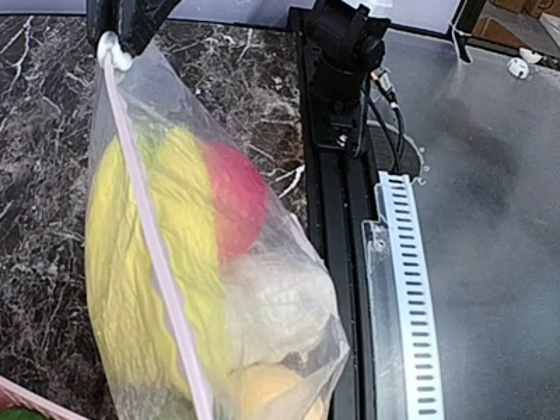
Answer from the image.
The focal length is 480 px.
Q: From where this photo was taken, how far away is the spot at pixel (475, 241) (centimetres)?
A: 52.6 cm.
Q: Is the spot at pixel (66, 79) farther from the camera than the spot at pixel (69, 164), or is it the other way around?
A: The spot at pixel (66, 79).
Q: Along the optical axis, what's the offset from the spot at pixel (269, 119) to the spot at pixel (450, 4) (centimetres)?
A: 15.0 cm.
Q: Work out whether the spot at pixel (315, 100) or the spot at pixel (317, 233) is the more distant one.
A: The spot at pixel (315, 100).
Q: Let me check the distance from the spot at pixel (269, 119) to the spot at pixel (317, 233). [centimetres]
A: 16.3 cm.
Q: How far does the spot at pixel (315, 100) sit from the spot at pixel (450, 4) (centimetres)?
A: 34.3 cm.
